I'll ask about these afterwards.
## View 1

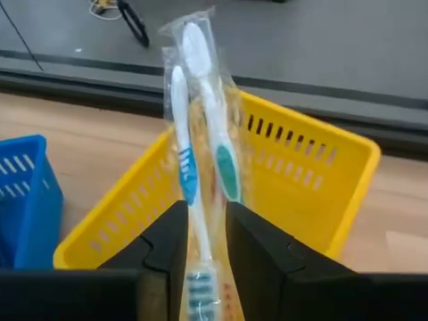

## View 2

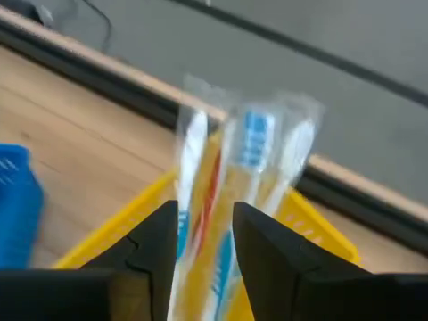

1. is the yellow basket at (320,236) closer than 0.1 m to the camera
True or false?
false
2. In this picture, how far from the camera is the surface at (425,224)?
Roughly 0.221 m.
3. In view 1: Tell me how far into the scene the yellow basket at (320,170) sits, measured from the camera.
Close to 0.197 m.
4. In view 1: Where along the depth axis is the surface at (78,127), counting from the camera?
Its depth is about 0.259 m.
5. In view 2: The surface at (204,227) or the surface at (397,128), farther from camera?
Farther: the surface at (397,128)
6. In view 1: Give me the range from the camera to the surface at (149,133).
0.251 m from the camera.
